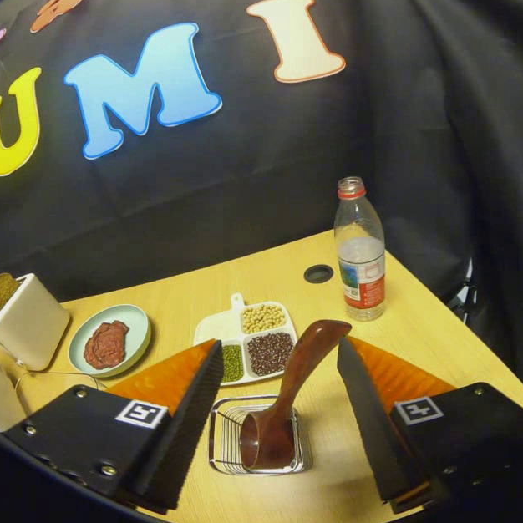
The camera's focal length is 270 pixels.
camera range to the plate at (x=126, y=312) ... 0.45 metres
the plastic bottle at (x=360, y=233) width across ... 0.06 metres
